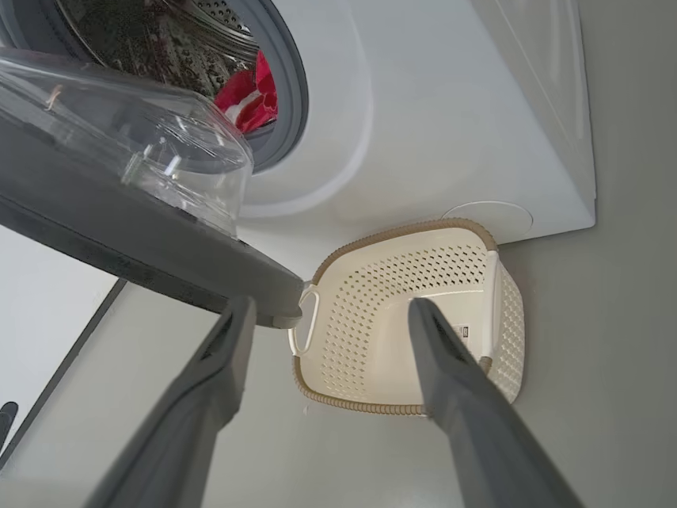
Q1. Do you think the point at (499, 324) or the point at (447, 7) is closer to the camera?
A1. the point at (447, 7)

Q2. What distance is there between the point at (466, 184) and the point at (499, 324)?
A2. 15.8cm

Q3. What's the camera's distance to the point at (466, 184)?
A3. 44.2cm

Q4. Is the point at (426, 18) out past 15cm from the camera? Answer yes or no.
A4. yes

